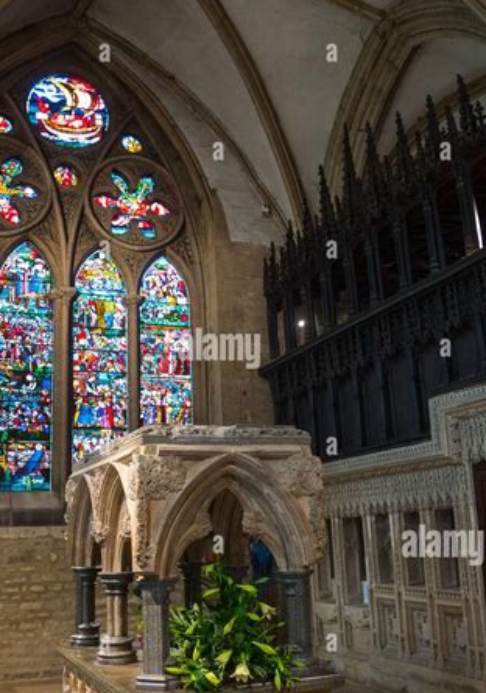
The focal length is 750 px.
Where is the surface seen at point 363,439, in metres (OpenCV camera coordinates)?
(1.53, 1.19, 9.55)

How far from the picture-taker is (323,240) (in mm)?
10809

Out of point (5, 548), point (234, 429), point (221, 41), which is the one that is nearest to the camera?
point (234, 429)

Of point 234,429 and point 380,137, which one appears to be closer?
point 234,429

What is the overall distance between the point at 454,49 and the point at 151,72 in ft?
16.6

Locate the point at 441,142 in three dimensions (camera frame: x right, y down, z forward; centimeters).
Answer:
(219, -225, 851)

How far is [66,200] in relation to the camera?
12339 mm

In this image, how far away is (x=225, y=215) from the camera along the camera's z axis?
1282cm

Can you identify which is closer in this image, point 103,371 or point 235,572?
point 235,572

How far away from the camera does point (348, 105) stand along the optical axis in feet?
38.8

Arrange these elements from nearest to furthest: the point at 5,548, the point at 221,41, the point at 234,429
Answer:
the point at 234,429 → the point at 5,548 → the point at 221,41

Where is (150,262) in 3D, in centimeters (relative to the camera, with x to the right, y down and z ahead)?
(-155, -139, 1257)

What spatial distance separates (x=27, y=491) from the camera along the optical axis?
35.1 ft

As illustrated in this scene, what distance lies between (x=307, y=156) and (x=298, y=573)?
350 inches

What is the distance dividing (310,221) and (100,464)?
6.53m

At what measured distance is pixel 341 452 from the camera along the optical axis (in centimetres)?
993

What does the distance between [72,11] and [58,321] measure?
5.04 m

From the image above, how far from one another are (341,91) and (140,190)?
145 inches

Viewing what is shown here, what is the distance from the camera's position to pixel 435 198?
8602 millimetres

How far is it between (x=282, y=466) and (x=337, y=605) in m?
5.18

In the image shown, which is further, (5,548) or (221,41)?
(221,41)

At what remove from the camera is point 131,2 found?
478 inches

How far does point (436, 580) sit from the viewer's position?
7.90 m
